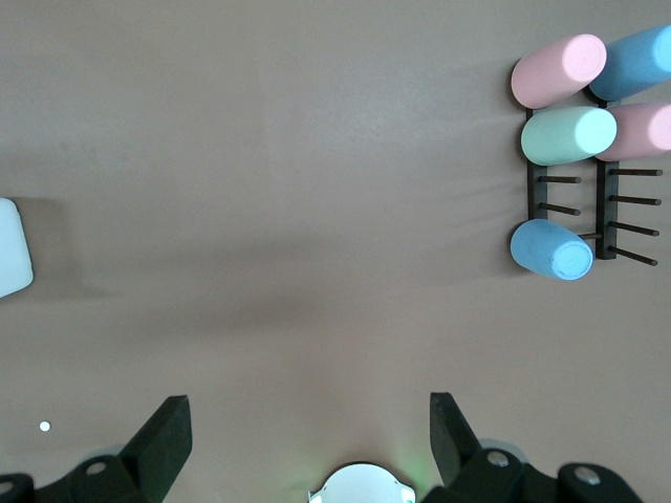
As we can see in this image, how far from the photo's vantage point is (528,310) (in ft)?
2.144

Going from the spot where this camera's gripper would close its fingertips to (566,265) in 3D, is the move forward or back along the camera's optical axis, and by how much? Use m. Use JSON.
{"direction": "forward", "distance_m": 0.347}

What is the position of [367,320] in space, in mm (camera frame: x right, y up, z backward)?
(47, -108, -654)

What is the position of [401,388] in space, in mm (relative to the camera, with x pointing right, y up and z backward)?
(105, -227, -679)

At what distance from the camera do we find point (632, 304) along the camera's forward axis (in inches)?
25.65

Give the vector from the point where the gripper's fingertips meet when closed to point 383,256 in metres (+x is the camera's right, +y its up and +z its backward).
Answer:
(0.081, 0.055, -0.470)

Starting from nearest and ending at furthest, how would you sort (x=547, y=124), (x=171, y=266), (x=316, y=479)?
1. (x=547, y=124)
2. (x=171, y=266)
3. (x=316, y=479)

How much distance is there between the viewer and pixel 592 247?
632 mm

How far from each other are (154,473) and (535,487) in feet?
0.345

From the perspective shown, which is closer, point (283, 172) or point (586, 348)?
point (283, 172)

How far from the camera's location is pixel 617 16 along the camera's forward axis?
563 mm

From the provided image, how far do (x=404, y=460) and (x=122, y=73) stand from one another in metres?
0.765

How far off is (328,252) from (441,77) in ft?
1.000

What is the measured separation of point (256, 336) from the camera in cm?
65.9

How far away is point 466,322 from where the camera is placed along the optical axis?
0.657 meters

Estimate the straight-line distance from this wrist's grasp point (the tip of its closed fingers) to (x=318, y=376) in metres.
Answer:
0.531

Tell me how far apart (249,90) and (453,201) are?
0.344 meters

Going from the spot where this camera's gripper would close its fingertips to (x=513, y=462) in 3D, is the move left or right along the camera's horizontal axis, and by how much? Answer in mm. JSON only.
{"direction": "right", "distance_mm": 55}

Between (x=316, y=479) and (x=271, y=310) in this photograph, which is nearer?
(x=271, y=310)

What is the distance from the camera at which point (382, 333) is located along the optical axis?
660 mm

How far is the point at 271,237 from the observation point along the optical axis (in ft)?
2.056

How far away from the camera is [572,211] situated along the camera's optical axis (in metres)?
0.532

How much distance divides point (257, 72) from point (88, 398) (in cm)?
59.9

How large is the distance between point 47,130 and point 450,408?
0.693m

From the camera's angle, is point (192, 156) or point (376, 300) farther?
point (376, 300)

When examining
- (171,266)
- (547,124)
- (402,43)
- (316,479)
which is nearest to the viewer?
(547,124)

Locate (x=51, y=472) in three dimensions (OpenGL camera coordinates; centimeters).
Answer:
(-50.4, -38.5, -70.8)
